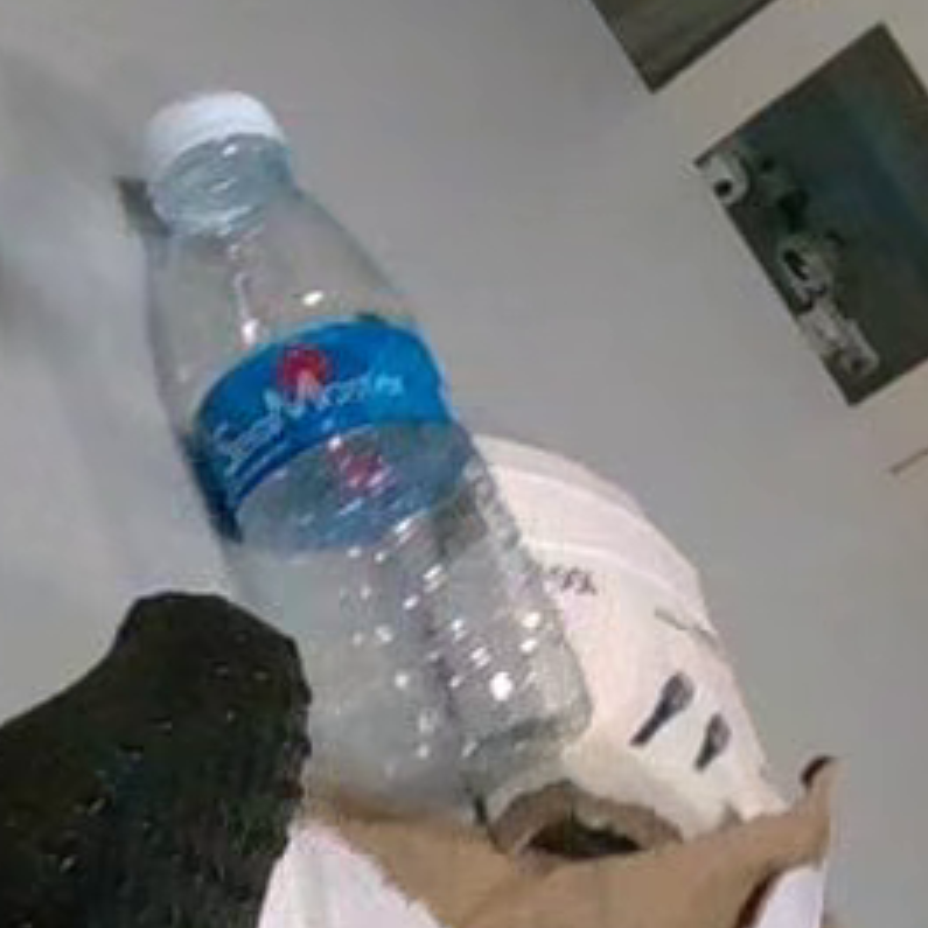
(1) The plastic bottle length?
Solution: 0.159 m
(2) How about the plastic bottle, does it exceed 0.09 m across?
Solution: no
(3) What depth would a depth sensor at the camera report for the plastic bottle?
Solution: 0.267 m
